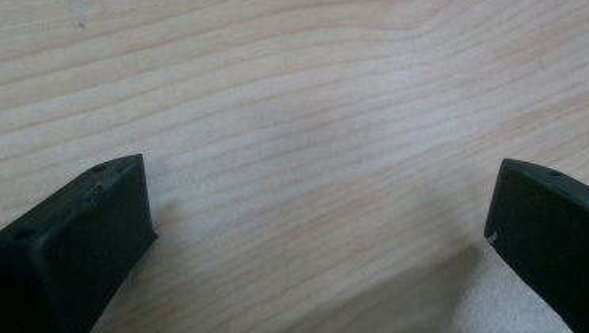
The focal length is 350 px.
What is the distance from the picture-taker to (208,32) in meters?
0.127

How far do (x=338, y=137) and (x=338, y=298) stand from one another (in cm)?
5.0

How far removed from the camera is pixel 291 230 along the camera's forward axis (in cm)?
10.2

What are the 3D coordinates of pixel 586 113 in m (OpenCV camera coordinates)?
(0.104, -0.019, 0.124)

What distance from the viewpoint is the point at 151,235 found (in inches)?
3.68

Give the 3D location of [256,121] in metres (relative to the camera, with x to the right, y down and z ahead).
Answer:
(-0.013, -0.015, 0.115)

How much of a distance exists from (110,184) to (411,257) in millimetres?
81

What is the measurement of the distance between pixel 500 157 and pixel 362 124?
47 mm

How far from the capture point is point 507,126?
0.120 m

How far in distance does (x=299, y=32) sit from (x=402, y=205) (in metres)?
0.074

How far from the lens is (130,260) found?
0.248ft

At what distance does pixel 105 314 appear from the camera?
3.54 inches

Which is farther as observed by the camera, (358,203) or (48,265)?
(358,203)

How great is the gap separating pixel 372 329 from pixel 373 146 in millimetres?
54

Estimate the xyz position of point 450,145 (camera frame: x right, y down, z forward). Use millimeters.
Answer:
(52, -7, 116)

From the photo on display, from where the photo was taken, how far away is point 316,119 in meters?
0.116

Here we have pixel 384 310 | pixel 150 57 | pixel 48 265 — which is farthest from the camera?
pixel 150 57

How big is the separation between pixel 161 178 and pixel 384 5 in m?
0.108

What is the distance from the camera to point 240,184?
0.347 feet

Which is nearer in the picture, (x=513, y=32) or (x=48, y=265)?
(x=48, y=265)

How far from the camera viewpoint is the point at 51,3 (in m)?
0.127

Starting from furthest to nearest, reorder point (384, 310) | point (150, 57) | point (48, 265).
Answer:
point (150, 57), point (384, 310), point (48, 265)

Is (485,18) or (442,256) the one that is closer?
(442,256)
